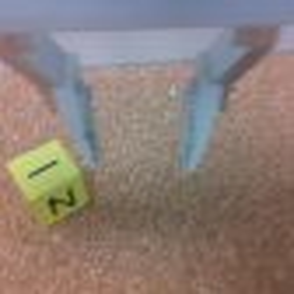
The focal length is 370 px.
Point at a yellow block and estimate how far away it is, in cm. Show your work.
Location: (54, 183)
Edges: (33, 152), (69, 212)
Size in pixels = √((69 - 33)² + (212 - 152)²) = 70 px
Real size ≈ 4.4 cm
Distance = focal length × real size / size in pixels = 370 × 4.4 / 70 = 23.3 cm
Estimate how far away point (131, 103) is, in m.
0.303
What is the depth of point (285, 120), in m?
0.293
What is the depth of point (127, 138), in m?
0.281
